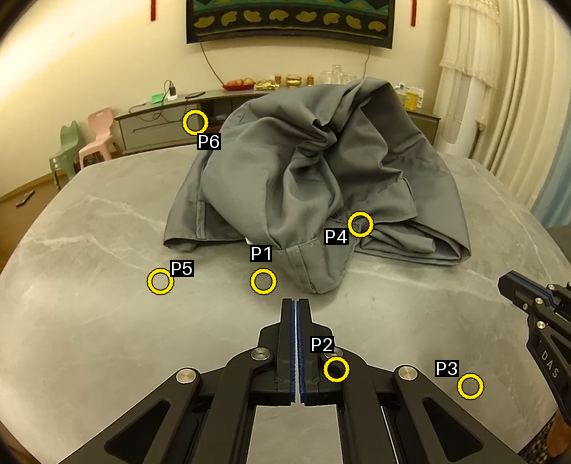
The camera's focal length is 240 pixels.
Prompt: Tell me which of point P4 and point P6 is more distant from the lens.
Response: point P6

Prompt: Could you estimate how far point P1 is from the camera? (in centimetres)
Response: 25.5 centimetres

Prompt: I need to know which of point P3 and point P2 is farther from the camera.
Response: point P3

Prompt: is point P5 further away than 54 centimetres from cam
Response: no

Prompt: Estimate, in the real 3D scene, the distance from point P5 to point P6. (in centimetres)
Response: 141.9 centimetres

